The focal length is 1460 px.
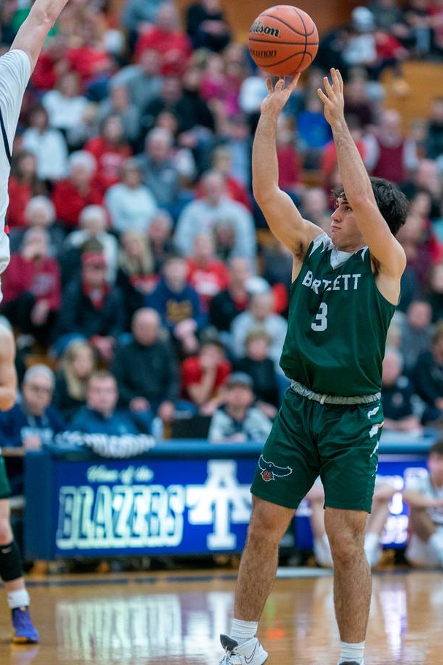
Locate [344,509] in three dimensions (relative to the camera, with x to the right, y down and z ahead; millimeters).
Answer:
(497, 718, 5949)

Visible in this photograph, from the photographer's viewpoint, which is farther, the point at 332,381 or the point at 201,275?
the point at 201,275

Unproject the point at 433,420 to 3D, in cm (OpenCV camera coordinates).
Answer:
(229, 95, 1580)

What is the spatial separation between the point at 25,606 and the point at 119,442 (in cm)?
397

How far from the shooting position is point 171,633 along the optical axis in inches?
344

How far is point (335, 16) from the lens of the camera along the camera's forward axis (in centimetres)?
2524

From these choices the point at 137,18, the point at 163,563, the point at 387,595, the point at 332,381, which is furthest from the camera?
the point at 137,18

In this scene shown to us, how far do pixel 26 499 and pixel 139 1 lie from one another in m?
9.94

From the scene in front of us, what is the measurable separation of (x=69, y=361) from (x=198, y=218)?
376cm

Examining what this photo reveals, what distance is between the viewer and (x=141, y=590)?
11285 millimetres

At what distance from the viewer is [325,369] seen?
19.7ft

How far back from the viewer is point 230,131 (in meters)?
18.4

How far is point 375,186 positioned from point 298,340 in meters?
0.76

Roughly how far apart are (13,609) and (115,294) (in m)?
6.77

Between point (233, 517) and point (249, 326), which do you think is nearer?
point (233, 517)

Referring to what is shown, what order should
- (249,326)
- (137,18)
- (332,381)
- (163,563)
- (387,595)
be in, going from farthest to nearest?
(137,18), (249,326), (163,563), (387,595), (332,381)

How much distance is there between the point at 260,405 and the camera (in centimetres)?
1450

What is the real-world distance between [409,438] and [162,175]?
16.0 feet

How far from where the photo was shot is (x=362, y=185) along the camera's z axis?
19.3ft

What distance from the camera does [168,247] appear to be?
15.9m

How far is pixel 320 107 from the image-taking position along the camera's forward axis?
809 inches

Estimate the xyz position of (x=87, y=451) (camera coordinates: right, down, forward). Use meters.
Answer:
(-1.13, 1.01, 12.37)

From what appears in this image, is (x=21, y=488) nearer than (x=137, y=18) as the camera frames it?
Yes
